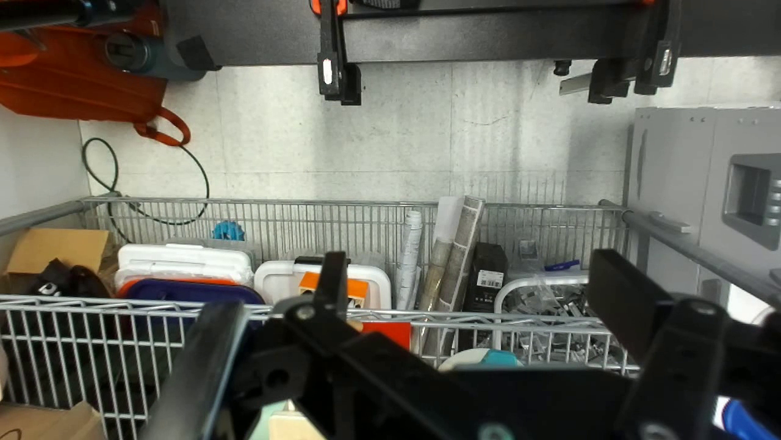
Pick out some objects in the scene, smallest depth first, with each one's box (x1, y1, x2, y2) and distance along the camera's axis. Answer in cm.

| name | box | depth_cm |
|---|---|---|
| black clamp | [560, 0, 682, 104] | 33.2 |
| black clamp | [317, 0, 361, 106] | 36.9 |
| orange bag | [0, 4, 190, 146] | 85.5 |
| blue plastic object | [126, 279, 265, 329] | 92.4 |
| white plastic container | [254, 260, 392, 309] | 93.4 |
| cardboard box | [0, 228, 117, 295] | 95.9 |
| white plastic container | [115, 244, 253, 290] | 96.1 |
| black box | [458, 243, 508, 351] | 96.5 |
| blue plastic object | [213, 221, 245, 241] | 120.4 |

